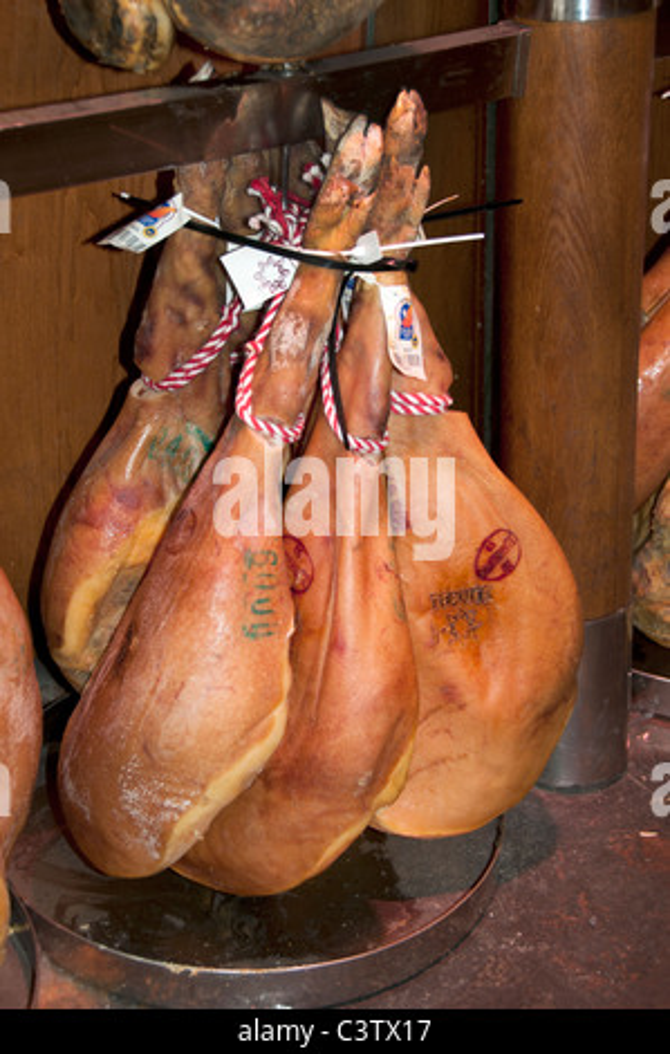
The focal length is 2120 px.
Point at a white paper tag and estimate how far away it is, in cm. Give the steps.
Pixel: (402, 330)
Edges: (391, 285), (420, 380)
Size in the image = sqrt((420 - 391)**2 + (380 - 285)**2) = 99 px
Physical size ~ 9.1 cm
Depth = focal length * physical size / size in the image = 2120 * 9.1 / 99 = 194.9 cm
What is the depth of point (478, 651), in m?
2.099
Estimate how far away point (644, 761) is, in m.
2.487
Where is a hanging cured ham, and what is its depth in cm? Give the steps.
Pixel: (339, 611)
Edges: (292, 886), (420, 99)
Size in the image = sqrt((420 - 292)**2 + (886 - 99)**2) = 797 px
Physical size ~ 74.6 cm
Depth = focal length * physical size / size in the image = 2120 * 74.6 / 797 = 198.4 cm
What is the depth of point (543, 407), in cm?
228.1
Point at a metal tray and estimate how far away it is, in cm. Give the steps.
Pixel: (252, 931)
Edges: (32, 918), (485, 909)
Size in the image = sqrt((485 - 32)**2 + (918 - 909)**2) = 453 px
Physical size ~ 45.0 cm
Depth = focal length * physical size / size in the image = 2120 * 45.0 / 453 = 210.6 cm
